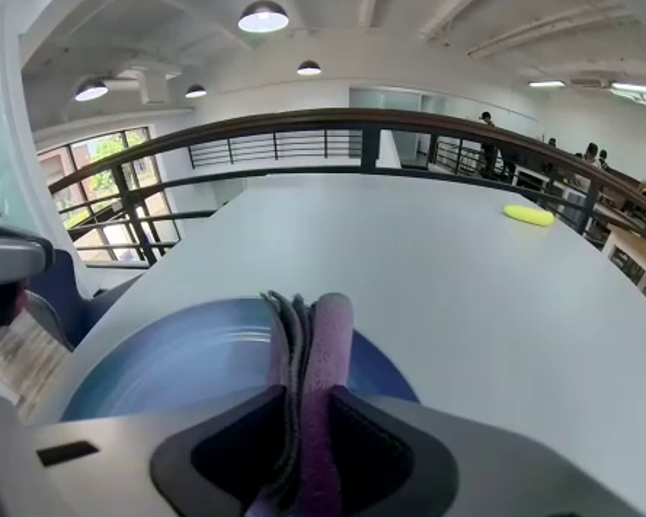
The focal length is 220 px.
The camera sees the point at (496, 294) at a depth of 9.4 inches.
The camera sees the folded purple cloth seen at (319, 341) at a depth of 4.3 inches.
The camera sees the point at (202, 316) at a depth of 6.9 inches.
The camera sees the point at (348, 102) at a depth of 215.8 inches.
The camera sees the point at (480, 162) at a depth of 142.9 inches.
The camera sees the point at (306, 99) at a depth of 212.7 inches.
